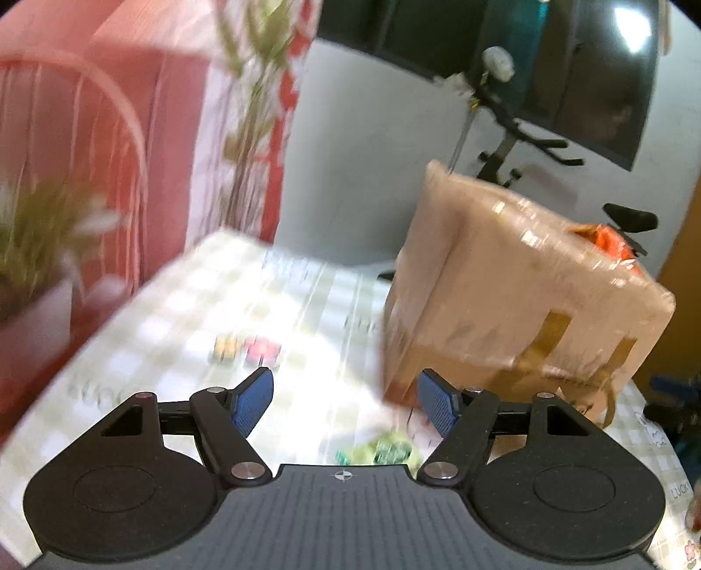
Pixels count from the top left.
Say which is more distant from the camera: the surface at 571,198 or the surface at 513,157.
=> surface at 513,157
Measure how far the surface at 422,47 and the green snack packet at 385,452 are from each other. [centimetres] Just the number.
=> 168.3
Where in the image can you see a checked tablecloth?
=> 184,316
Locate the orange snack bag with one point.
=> 607,244
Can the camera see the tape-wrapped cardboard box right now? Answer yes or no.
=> Yes.
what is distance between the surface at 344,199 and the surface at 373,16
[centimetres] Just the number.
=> 86.4
